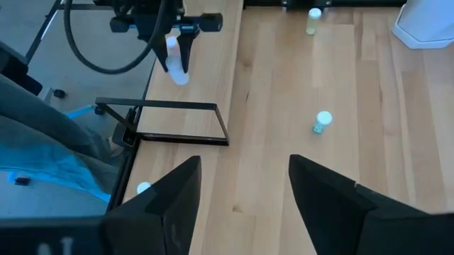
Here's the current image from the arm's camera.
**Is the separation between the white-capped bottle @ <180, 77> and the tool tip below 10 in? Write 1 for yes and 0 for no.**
0

